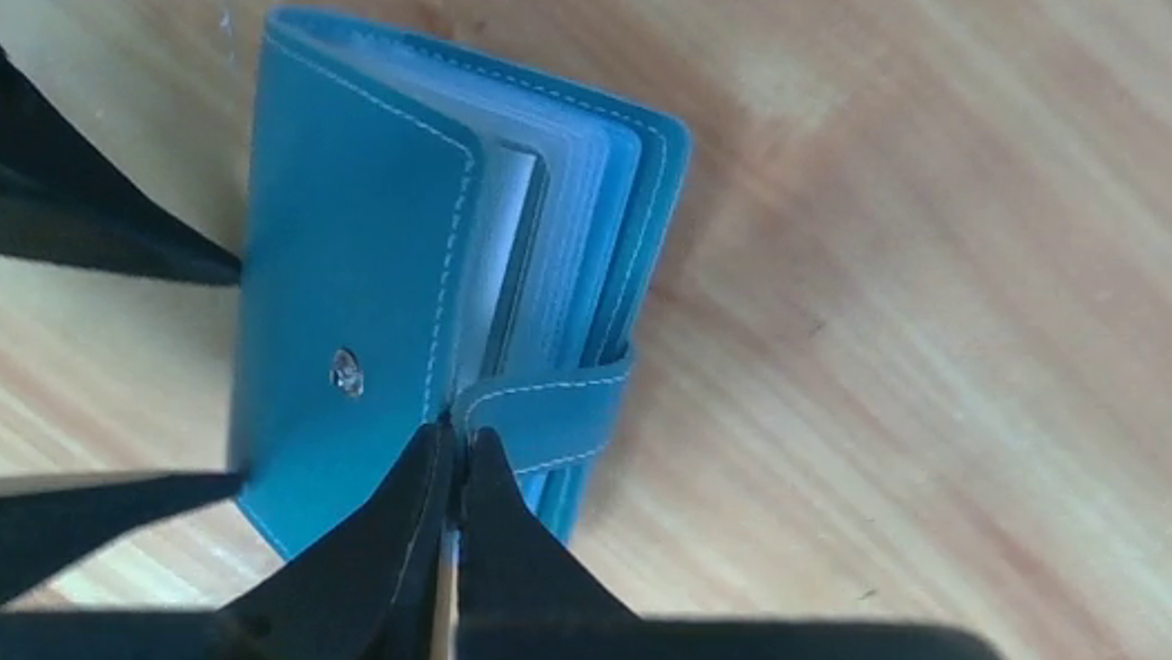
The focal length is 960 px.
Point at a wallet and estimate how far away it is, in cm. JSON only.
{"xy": [462, 181], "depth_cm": 13.9}
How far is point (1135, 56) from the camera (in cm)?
16.5
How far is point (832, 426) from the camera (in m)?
0.204
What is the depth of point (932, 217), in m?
0.182
